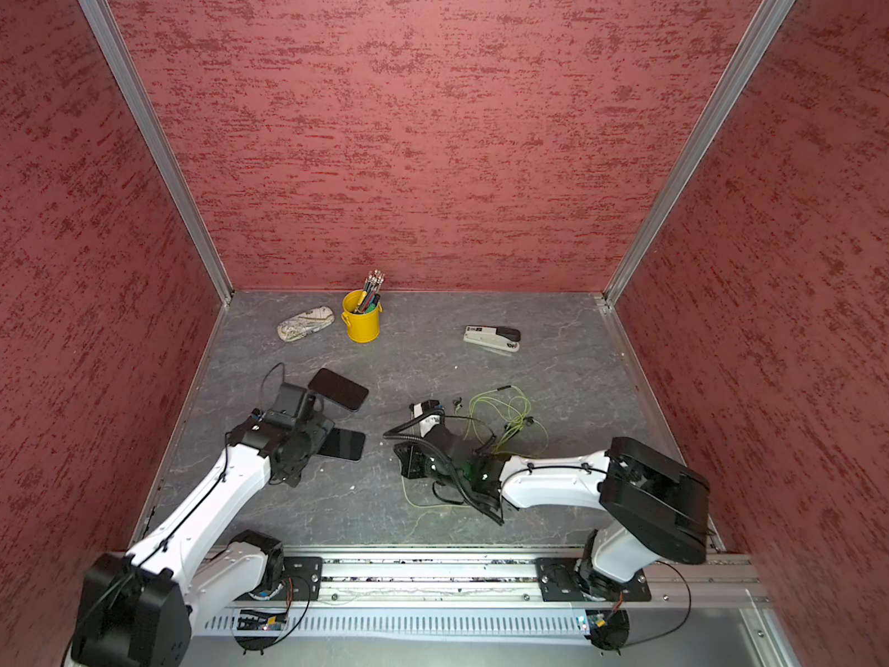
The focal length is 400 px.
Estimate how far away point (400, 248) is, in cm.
113.8
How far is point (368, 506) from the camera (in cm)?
84.4
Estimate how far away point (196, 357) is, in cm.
112.0
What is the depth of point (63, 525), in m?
0.67
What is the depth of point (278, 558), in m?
0.67
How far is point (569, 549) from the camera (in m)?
0.82
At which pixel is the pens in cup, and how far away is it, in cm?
(368, 300), 104.9 cm
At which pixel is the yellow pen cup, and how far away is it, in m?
(362, 328), 1.086 m
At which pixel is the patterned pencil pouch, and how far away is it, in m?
(311, 320), 1.126 m
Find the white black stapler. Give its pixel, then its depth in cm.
(498, 338), 108.8 cm
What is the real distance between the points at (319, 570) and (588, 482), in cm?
53.9
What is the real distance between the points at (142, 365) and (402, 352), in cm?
60.8
